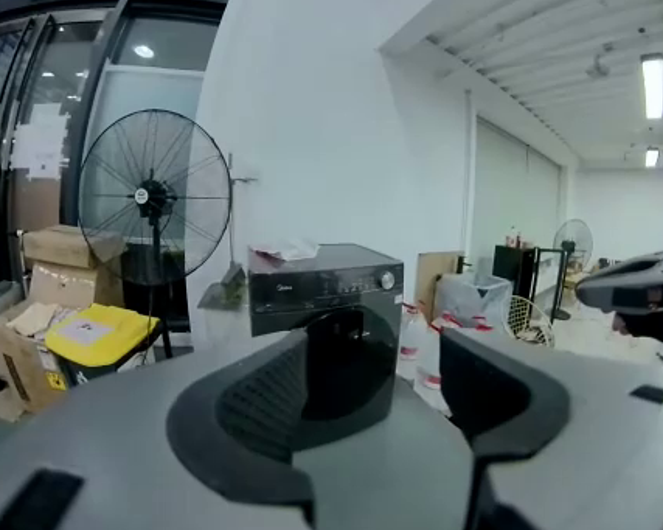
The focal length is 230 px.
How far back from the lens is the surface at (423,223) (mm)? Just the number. 1899
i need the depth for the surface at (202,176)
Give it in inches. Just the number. 49.2
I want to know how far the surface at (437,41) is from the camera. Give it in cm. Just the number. 135.4
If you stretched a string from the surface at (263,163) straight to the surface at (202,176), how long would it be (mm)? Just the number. 366
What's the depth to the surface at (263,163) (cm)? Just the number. 135.2
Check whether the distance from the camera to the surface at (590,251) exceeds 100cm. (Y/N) Y
